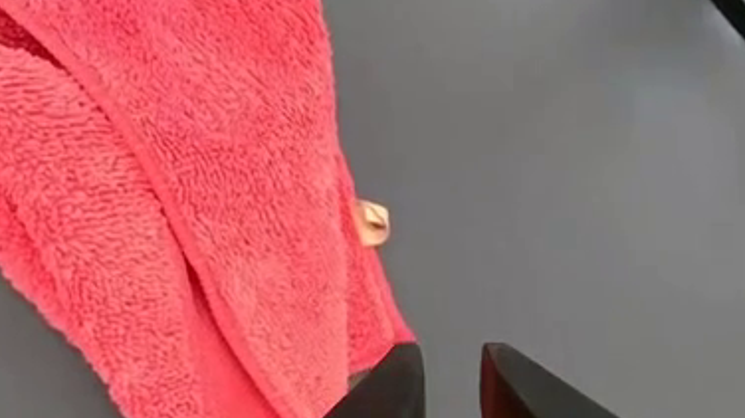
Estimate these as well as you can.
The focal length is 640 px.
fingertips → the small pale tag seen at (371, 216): 0.174 metres
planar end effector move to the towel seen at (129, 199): left: 0.097 metres, up: 0.004 metres
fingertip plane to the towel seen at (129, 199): 0.110 metres
